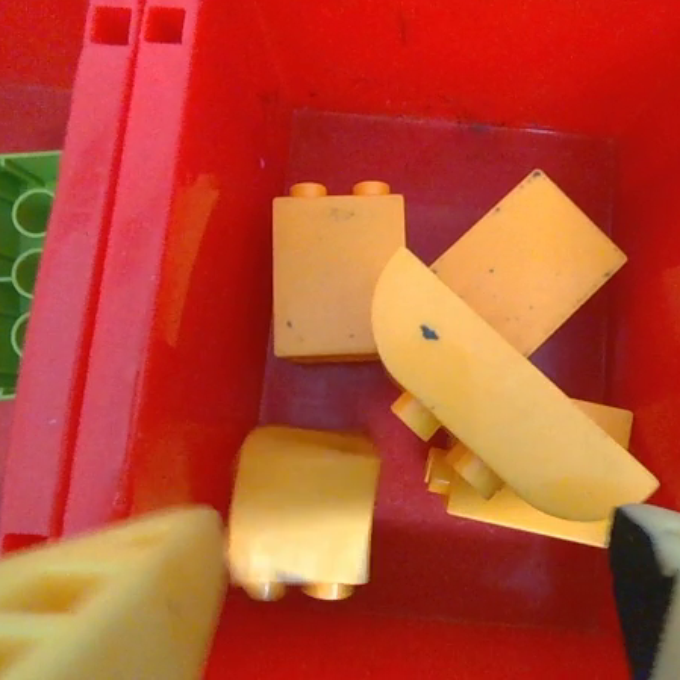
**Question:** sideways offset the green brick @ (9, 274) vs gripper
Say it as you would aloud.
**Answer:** eleven centimetres to the left

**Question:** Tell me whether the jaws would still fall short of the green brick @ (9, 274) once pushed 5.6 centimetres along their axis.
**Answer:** yes

